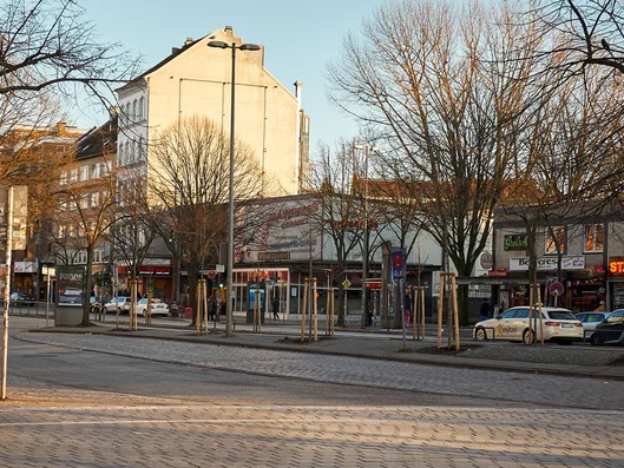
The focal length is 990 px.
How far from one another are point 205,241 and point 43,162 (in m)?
12.0

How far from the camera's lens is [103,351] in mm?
28661

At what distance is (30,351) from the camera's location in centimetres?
2833

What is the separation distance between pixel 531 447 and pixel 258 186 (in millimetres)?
54746

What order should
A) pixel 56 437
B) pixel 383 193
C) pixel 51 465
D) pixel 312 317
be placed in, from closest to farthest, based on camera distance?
1. pixel 51 465
2. pixel 56 437
3. pixel 312 317
4. pixel 383 193

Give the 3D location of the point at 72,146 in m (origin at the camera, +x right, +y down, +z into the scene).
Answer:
(-11.60, -4.23, 47.98)

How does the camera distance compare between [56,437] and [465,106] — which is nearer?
[56,437]

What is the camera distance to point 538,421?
13404mm

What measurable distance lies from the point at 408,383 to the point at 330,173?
3867cm

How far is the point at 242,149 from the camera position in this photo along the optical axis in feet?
212

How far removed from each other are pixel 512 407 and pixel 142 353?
15.6 meters

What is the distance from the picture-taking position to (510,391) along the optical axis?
59.6 ft

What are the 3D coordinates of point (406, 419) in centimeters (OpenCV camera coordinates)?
(127, 250, 1335)

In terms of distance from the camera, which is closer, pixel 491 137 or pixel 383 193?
pixel 491 137

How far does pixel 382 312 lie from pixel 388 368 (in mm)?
29696

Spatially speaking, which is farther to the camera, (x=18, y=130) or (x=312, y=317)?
(x=18, y=130)

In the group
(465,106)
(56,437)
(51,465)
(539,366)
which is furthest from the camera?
(465,106)

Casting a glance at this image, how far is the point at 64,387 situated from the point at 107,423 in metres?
5.68

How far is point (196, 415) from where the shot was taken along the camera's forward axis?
13521mm

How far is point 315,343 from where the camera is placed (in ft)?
107

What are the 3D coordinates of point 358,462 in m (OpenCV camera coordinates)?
(0.45, 2.22, 9.63)

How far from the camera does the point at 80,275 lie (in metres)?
46.8

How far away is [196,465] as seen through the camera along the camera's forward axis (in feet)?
31.0
